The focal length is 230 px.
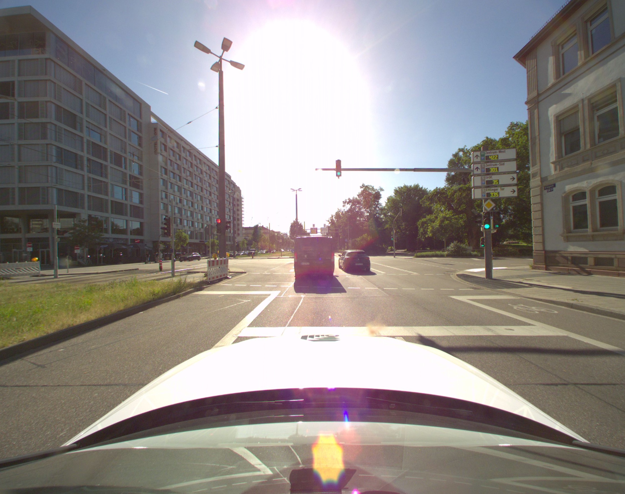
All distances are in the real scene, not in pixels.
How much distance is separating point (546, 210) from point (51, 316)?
1925 cm

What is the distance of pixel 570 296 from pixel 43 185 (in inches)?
2160

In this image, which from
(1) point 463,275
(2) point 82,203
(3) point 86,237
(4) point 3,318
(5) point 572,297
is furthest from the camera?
(2) point 82,203

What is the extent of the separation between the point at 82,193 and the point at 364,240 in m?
49.2

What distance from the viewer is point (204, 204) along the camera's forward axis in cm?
7476

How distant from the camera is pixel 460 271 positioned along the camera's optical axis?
14.2 m

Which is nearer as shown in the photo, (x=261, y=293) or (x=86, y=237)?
(x=261, y=293)

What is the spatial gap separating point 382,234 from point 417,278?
46.6 metres

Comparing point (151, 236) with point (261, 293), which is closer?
point (261, 293)

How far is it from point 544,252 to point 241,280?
15811mm

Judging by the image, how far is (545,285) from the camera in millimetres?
8548

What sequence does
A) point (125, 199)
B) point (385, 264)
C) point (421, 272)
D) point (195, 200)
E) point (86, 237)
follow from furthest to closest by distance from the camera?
point (195, 200) > point (125, 199) > point (86, 237) > point (385, 264) > point (421, 272)

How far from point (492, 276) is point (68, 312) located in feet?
50.5

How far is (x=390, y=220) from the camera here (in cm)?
6481

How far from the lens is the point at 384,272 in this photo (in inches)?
567

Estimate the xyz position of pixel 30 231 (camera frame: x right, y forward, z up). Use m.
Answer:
(-47.12, 38.54, 2.25)

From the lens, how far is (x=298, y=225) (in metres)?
48.1

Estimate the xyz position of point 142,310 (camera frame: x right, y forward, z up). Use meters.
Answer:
(-4.48, 6.00, -1.63)

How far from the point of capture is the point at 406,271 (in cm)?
1494

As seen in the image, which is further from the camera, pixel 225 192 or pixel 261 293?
pixel 225 192

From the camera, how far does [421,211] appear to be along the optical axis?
60.9m

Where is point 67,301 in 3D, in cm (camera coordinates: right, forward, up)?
(-674, 631, -149)

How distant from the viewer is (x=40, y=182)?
3396cm
